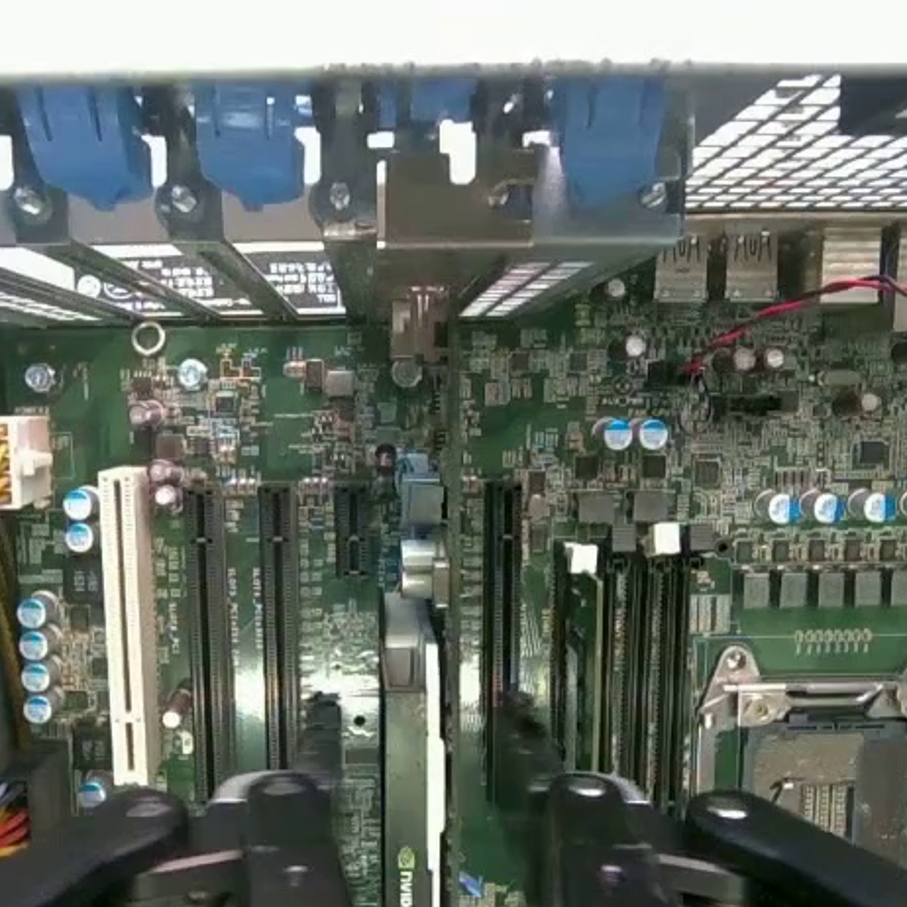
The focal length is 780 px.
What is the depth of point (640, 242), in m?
0.102
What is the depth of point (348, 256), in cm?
11.5
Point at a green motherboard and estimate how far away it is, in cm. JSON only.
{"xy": [731, 454], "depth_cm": 21.3}
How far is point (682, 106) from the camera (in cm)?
9.8
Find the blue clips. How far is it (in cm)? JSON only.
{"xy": [252, 140], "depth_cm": 8.8}
